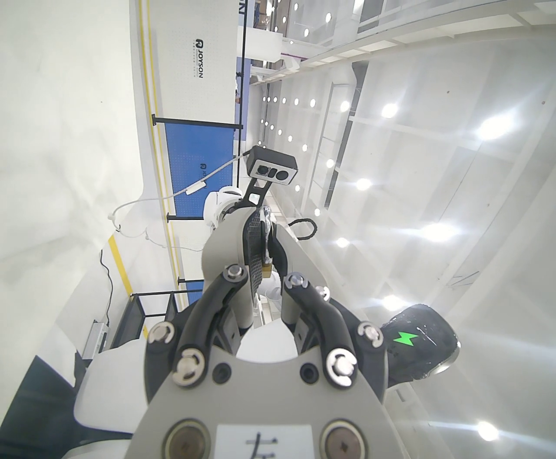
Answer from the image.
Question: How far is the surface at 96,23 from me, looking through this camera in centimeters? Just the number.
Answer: 30

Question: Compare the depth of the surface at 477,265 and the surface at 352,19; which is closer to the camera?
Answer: surface at 477,265

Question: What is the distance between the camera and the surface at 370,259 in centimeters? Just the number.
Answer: 416

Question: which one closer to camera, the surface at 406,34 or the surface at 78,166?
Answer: surface at 78,166

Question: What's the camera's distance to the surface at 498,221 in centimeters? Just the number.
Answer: 243

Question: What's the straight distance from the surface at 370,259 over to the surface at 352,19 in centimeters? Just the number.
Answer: 463

